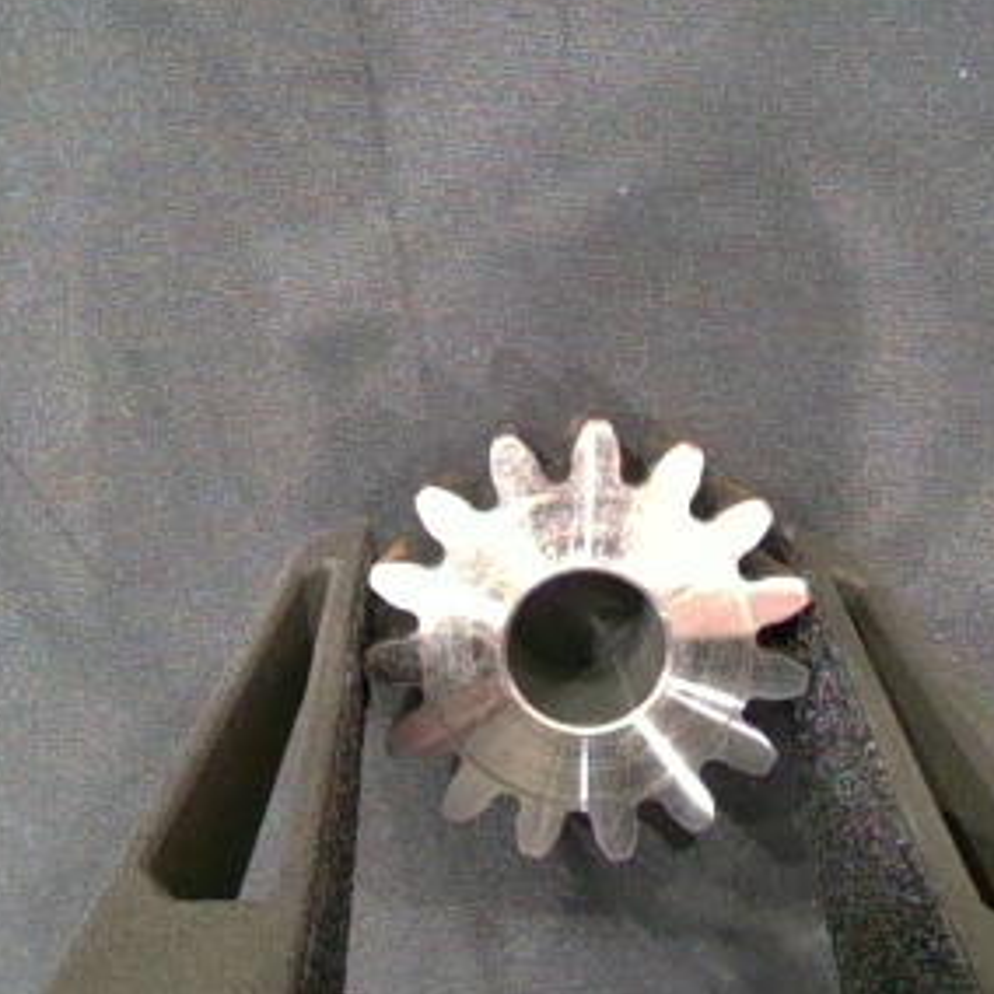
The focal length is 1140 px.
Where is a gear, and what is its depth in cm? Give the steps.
Location: (589, 666)
Edges: (589, 421), (589, 820)
Span in the image = 820 − 421 = 399 px
Physical span ≈ 4.0 cm
Depth = focal length × physical span / span in the image = 1140 × 4.0 / 399 = 11.4 cm
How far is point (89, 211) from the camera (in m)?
0.123
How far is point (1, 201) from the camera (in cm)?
12.3
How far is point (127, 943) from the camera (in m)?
0.071
